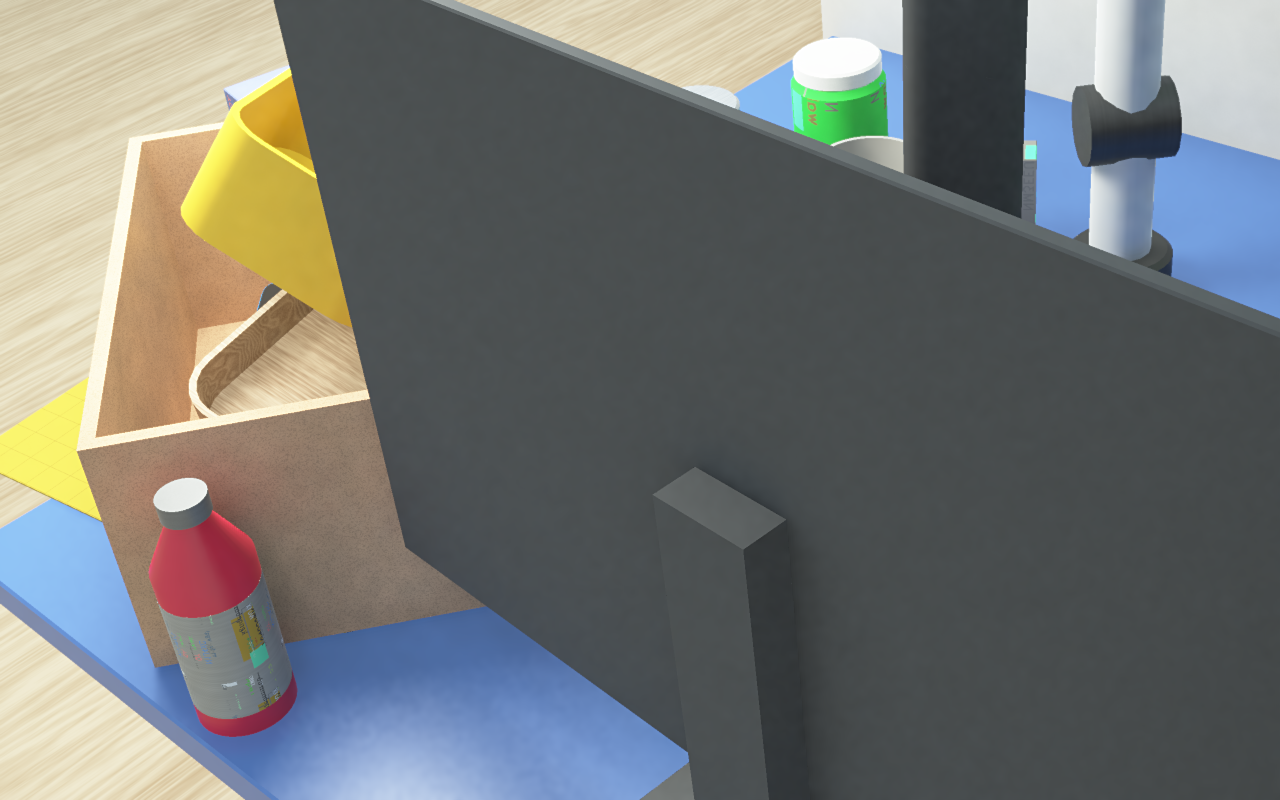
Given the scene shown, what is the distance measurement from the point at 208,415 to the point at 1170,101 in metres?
0.681

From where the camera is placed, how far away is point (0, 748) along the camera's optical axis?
218.3 centimetres

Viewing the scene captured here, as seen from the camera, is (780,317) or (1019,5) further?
(1019,5)

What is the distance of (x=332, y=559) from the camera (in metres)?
1.122

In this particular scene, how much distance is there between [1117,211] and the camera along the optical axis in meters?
1.316

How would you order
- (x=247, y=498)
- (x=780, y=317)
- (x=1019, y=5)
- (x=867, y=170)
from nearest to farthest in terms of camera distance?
(x=867, y=170), (x=780, y=317), (x=1019, y=5), (x=247, y=498)

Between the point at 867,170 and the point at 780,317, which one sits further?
the point at 780,317

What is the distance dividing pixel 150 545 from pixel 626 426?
0.397 meters

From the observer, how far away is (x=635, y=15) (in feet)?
12.129

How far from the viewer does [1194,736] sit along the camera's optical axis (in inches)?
24.86

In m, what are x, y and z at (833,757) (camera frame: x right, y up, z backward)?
(0.087, -0.160, -0.826)

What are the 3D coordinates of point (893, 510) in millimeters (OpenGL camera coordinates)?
(97, -42, -703)

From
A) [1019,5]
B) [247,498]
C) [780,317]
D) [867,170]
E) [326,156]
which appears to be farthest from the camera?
[247,498]

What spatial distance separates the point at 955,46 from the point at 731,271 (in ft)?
0.471

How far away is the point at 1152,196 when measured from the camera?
132.0cm

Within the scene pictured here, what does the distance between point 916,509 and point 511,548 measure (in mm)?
340

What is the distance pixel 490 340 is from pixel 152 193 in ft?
1.901

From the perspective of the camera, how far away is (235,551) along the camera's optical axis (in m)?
1.040

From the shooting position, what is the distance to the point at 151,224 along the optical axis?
1.348 m

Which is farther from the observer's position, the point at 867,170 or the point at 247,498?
the point at 247,498

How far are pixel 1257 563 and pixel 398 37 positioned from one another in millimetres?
443

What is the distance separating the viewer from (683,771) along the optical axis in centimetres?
101.8

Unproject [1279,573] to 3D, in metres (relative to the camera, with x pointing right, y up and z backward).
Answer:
(0.196, -0.053, -0.566)
